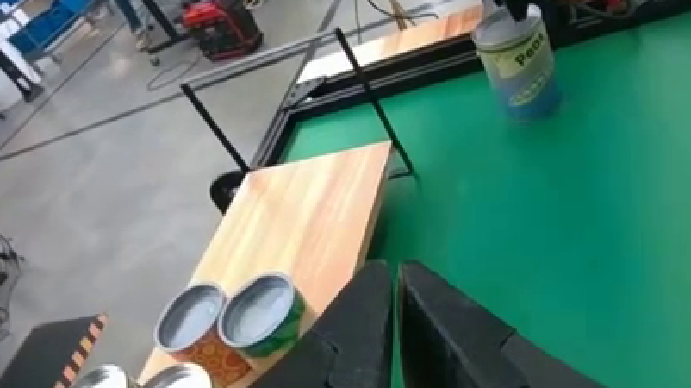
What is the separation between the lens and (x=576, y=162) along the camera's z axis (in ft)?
1.64

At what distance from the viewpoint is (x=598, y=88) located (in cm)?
55.4

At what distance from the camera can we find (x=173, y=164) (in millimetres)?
3061

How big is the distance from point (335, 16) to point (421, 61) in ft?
9.51

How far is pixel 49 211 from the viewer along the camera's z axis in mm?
3435

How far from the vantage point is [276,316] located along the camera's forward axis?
0.39m

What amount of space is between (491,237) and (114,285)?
2295 mm

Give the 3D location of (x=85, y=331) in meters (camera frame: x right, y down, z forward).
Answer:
(-1.046, 0.554, 2.233)

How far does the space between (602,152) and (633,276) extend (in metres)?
0.14

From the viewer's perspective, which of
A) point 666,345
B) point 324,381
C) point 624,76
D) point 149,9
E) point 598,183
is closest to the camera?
point 324,381

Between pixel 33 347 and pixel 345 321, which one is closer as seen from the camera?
pixel 345 321

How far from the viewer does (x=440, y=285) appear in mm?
92

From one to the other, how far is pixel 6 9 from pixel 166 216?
3.95 meters

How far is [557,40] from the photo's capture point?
635 mm

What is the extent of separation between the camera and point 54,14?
548.6 cm

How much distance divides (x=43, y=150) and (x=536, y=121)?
4.57 metres

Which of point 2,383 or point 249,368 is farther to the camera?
point 2,383

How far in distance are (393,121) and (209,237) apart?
5.921 feet

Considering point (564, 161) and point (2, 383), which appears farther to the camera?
point (2, 383)

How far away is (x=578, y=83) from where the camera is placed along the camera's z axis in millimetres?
576

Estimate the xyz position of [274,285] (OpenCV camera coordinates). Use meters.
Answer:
(-0.052, 0.067, 0.411)

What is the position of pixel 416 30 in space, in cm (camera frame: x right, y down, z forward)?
(10.4, -24.2, 82.3)

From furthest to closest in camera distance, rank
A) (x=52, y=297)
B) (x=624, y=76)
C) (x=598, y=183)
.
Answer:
(x=52, y=297) > (x=624, y=76) > (x=598, y=183)
